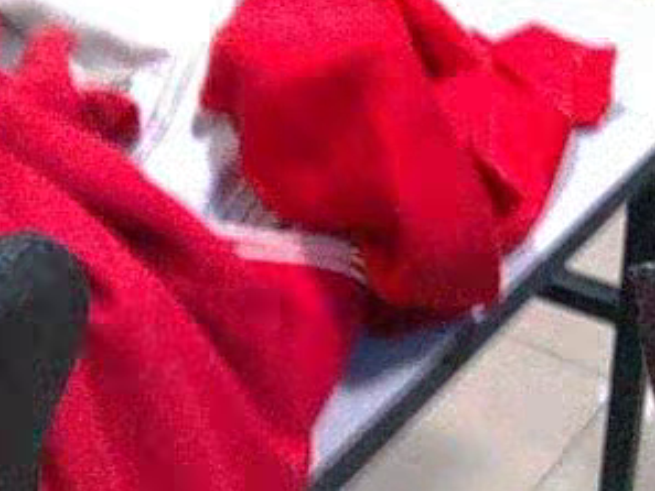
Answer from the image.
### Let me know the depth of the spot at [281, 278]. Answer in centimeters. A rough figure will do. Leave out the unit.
28

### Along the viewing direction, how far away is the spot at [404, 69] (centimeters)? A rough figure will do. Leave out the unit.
25

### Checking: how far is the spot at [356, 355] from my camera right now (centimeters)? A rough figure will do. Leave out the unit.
30

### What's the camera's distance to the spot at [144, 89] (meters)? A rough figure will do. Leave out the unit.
0.35

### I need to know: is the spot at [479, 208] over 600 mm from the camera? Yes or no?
no

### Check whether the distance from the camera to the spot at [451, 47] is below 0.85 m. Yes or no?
yes

